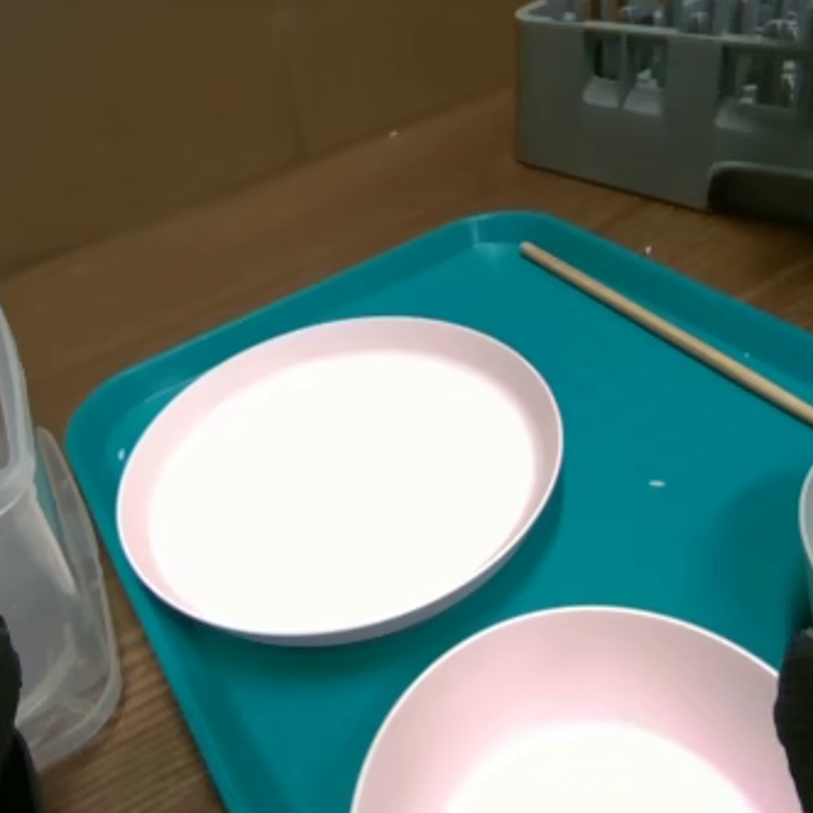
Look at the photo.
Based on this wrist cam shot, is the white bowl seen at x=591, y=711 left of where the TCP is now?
No.
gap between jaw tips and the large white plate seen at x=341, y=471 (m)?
0.25
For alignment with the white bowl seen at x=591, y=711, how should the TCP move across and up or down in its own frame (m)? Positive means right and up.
(0.06, -0.11)
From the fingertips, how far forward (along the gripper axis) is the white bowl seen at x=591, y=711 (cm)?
9
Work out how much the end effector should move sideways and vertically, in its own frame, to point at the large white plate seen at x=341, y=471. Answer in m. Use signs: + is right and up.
(-0.03, -0.12)
